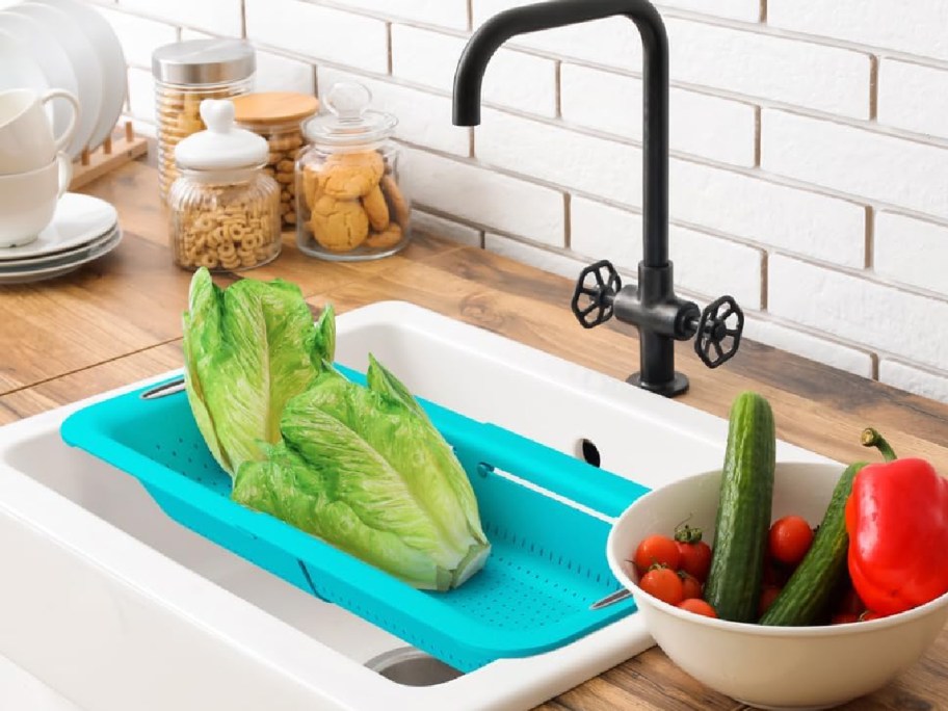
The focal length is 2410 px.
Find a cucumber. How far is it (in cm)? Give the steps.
Location: (742, 510)
Edge pixels: (732, 621), (755, 394)
Size in pixels = √((755 - 732)² + (621 - 394)²) = 228 px
Real size ≈ 15.1 cm
Depth = focal length · real size / size in pixels = 2410 · 15.1 / 228 = 159.6 cm
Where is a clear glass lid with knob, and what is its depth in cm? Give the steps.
Location: (349, 119)
Edge pixels: (307, 122), (395, 117)
Size in pixels = √((395 - 307)² + (122 - 117)²) = 88 px
Real size ≈ 8.2 cm
Depth = focal length · real size / size in pixels = 2410 · 8.2 / 88 = 224.6 cm
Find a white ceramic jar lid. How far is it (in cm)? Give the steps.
Location: (220, 141)
Edge pixels: (178, 143), (266, 143)
Size in pixels = 266 - 178 = 88 px
Real size ≈ 8.1 cm
Depth = focal length · real size / size in pixels = 2410 · 8.1 / 88 = 221.8 cm
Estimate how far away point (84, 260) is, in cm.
225.5
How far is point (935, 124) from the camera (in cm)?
189.1
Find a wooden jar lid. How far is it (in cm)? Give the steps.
Location: (273, 107)
Edge pixels: (234, 109), (318, 105)
Size in pixels = √((318 - 234)² + (109 - 105)²) = 84 px
Real size ≈ 8.2 cm
Depth = focal length · real size / size in pixels = 2410 · 8.2 / 84 = 235.3 cm
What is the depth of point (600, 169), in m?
2.165
